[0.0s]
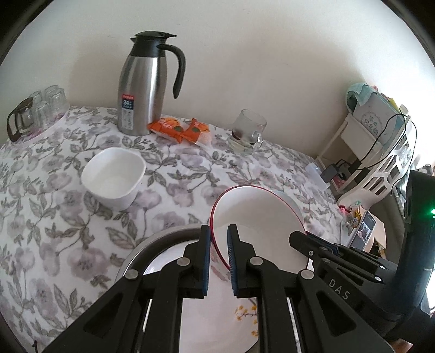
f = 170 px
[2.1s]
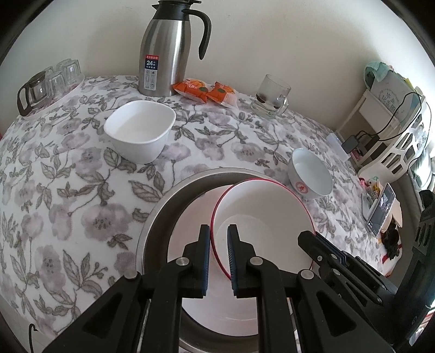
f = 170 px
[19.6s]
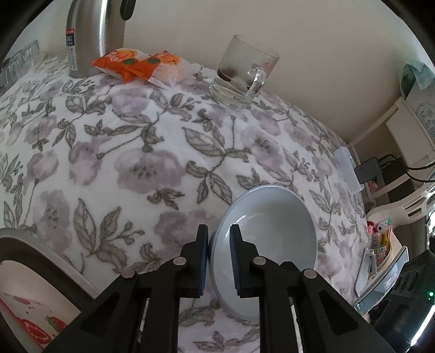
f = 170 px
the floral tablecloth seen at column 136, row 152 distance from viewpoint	0.17 metres
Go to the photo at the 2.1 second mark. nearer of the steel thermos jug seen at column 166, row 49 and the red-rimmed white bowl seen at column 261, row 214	the red-rimmed white bowl
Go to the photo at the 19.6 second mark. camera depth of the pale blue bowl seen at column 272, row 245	0.16 metres
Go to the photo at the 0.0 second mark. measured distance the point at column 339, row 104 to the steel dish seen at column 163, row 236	0.76 metres
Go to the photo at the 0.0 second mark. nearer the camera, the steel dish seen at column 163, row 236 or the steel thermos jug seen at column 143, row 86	the steel dish
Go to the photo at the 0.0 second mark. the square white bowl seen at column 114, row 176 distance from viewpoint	0.29 metres
